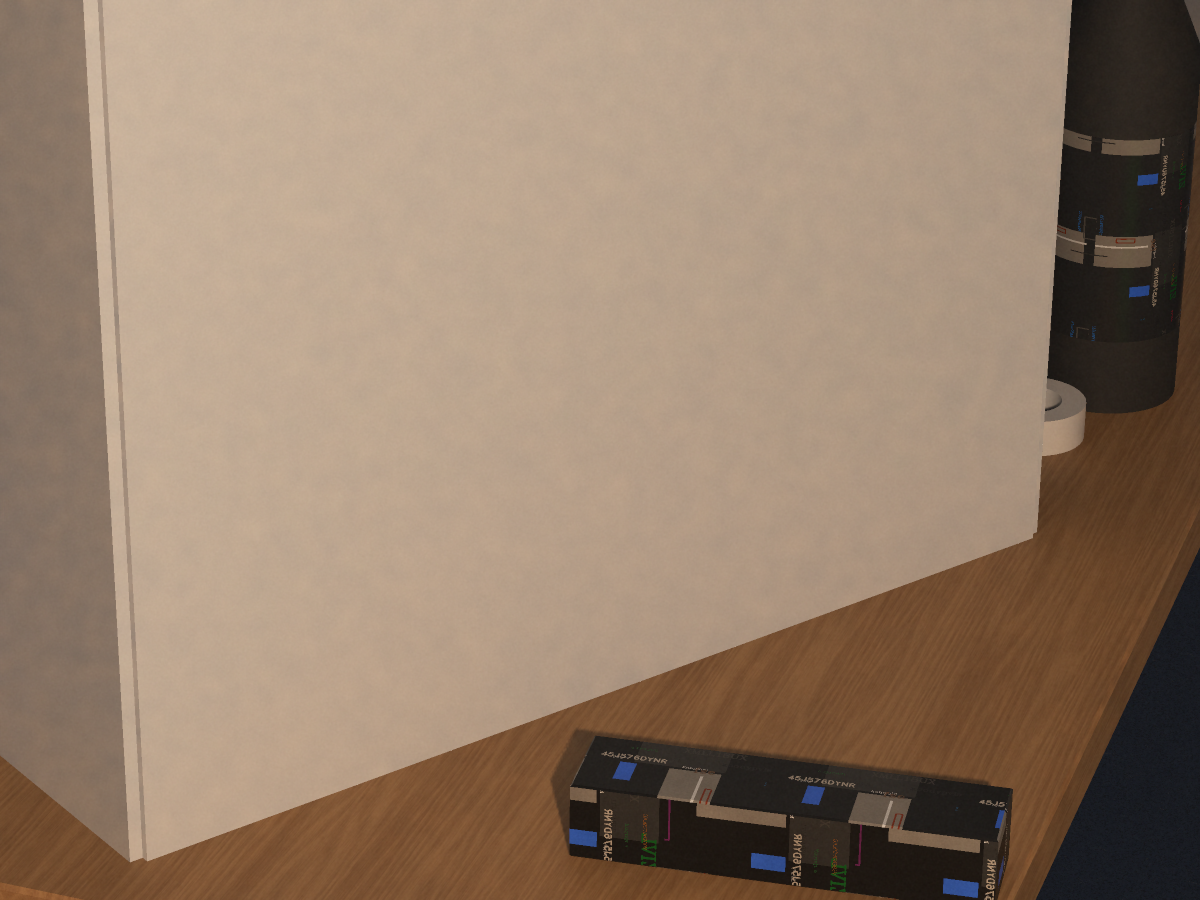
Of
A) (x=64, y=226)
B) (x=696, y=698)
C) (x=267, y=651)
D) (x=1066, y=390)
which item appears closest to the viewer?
(x=64, y=226)

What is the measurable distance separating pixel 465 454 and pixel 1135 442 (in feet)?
1.555

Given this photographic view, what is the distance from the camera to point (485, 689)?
5.150 ft

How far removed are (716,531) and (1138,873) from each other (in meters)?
1.533

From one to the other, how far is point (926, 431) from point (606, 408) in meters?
0.197

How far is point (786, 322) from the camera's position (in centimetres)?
160.5

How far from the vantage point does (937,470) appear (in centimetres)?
169.9

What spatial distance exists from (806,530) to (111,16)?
0.466 metres

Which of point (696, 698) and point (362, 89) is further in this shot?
point (696, 698)

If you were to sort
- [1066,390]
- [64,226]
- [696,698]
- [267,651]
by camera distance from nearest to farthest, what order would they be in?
[64,226], [267,651], [696,698], [1066,390]

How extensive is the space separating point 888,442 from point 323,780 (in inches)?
12.54

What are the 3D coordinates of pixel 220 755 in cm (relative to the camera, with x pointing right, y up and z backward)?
(-15.5, -12.5, -149.1)

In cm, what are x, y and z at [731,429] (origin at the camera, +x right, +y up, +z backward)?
(5.8, 0.9, -160.7)

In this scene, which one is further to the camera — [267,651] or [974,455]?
[974,455]

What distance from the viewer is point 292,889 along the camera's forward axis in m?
1.468

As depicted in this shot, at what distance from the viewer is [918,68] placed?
160.0 cm

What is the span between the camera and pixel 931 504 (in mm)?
1705

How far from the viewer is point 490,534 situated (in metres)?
1.540

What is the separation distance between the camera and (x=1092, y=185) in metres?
1.840

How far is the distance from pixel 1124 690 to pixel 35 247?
55.0 centimetres

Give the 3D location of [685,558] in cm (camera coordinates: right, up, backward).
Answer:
(3.8, -4.8, -161.7)

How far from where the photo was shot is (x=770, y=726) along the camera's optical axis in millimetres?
1591
